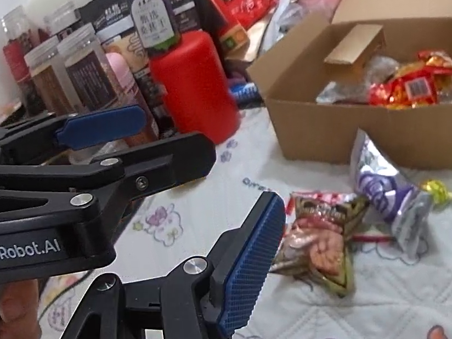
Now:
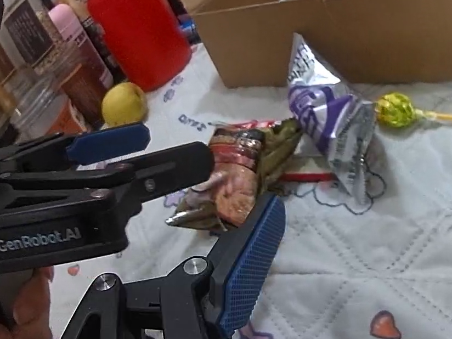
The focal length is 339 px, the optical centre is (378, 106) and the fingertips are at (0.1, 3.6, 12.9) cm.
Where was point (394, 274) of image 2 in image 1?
[438, 303]
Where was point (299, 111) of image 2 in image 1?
[372, 194]
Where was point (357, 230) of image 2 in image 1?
[411, 275]
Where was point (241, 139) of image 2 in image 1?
[328, 211]
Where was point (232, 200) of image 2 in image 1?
[325, 255]
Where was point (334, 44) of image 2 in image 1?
[387, 138]
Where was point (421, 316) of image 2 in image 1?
out of view
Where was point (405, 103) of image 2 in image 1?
[441, 188]
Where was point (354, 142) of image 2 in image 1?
[413, 217]
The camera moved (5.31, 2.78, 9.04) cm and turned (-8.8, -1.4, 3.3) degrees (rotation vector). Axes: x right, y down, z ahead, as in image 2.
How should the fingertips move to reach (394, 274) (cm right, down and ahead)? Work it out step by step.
Same point in image 1: (438, 303)
Lens distortion: too large to triangulate
Depth by eye ≈ 16.3 cm
Right of the camera ≈ 0.8 cm
Down from the camera ≈ 8.9 cm
Offset = (right, down, depth) - fingertips = (0.8, 8.9, 16.3) - (0.1, 3.6, 12.9) = (0.7, 5.3, 3.4) cm
If I closed now, would that point be between the fingertips? no
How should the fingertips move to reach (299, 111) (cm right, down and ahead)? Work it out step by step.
Same point in image 1: (372, 194)
Lens distortion: small
With the camera's turn undone = (372, 194) rotated by (8.8, 1.4, -3.3) degrees = (384, 140)
Parallax in x = 384 - 299 = 85 px
Pixels from centre = 384 - 378 = 6 px
Depth = (focal length * move right - pixels from centre * move ahead) / parallax = (339 * 5.31 - 6 * 9.04) / 85 = (1800.09 - 54.24) / 85 = 1745.85 / 85 = 20.5 cm
Right of the camera = (x - centre x) * depth / focal length = (299 - 378) * 20.5 / 339 = -4.8 cm
Down from the camera = (y - centre y) * depth / focal length = (111 - 106) * 20.5 / 339 = 0.3 cm
Offset = (right, down, depth) - fingertips = (-4.8, 0.3, 20.5) - (0.1, 3.6, 12.9) = (-4.9, -3.3, 7.6) cm
If I closed now, would that point be between the fingertips? no
